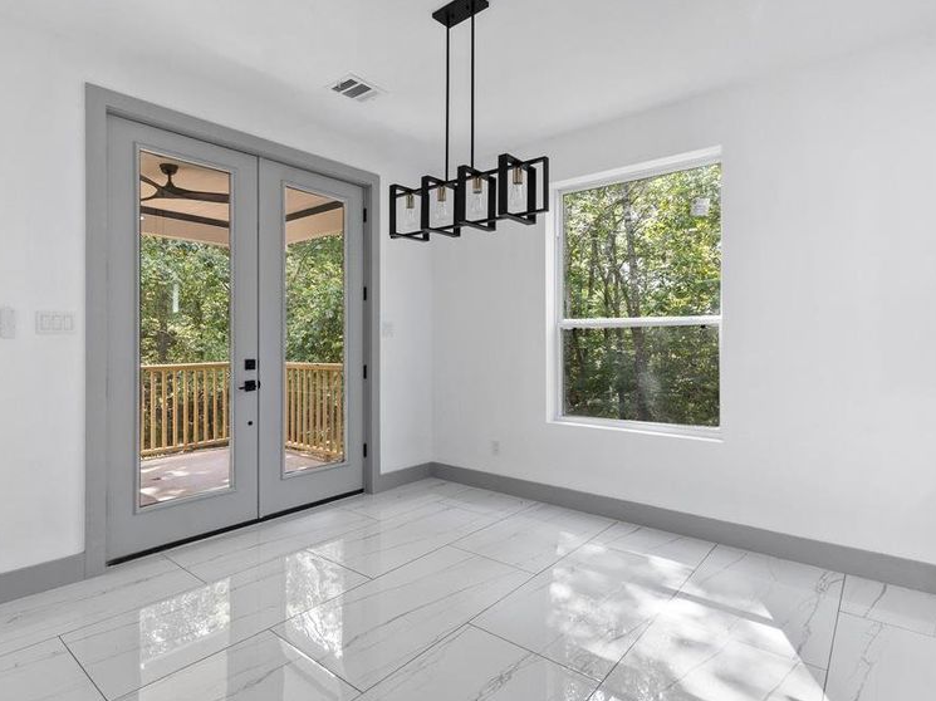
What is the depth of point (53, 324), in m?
2.797
